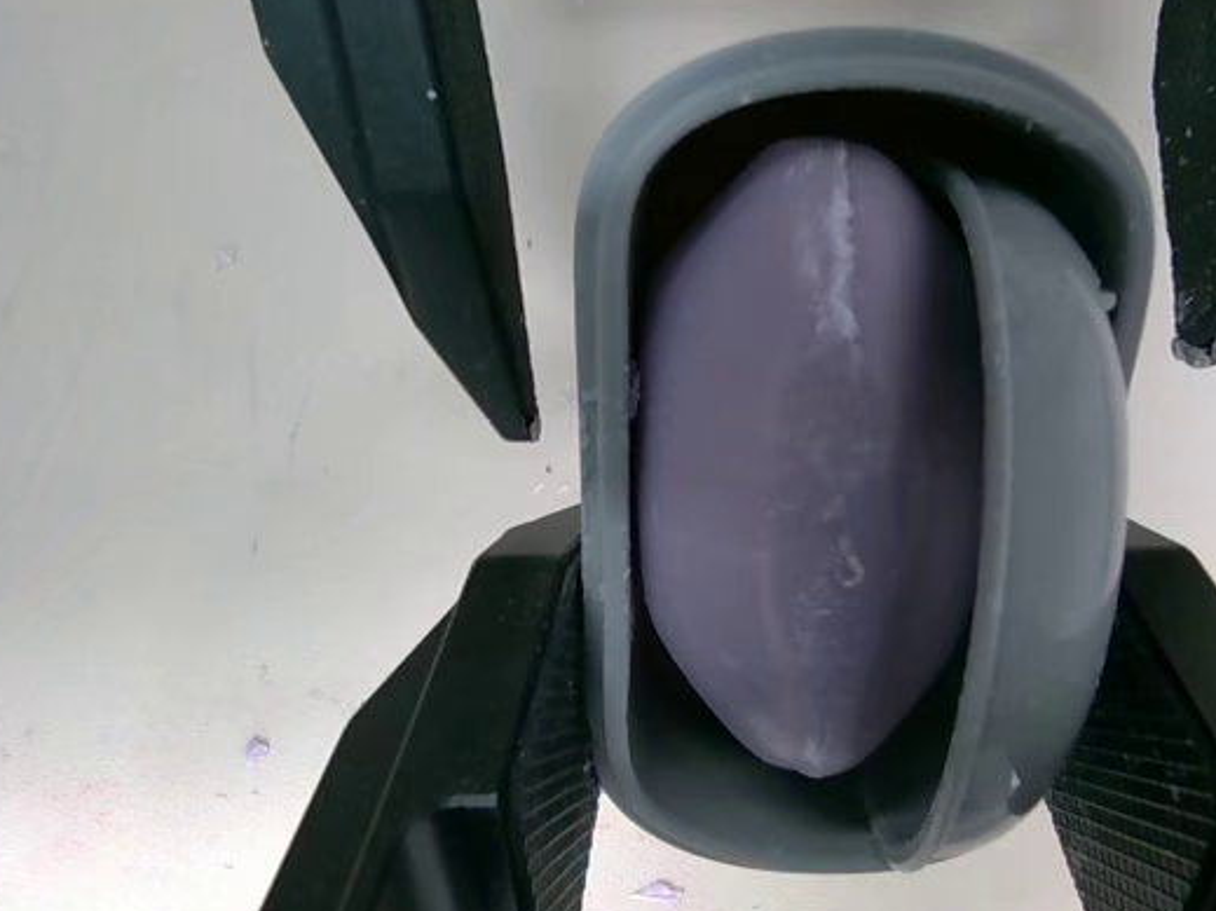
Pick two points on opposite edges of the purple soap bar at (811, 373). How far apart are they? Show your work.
Real span: about 4.4 cm
Opposite edges: (799, 768), (819, 141)
Apparent span = sqrt((819 - 799)^2 + (768 - 141)^2) = 627 px
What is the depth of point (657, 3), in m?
0.136
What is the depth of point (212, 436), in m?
0.141
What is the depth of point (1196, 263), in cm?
7.9
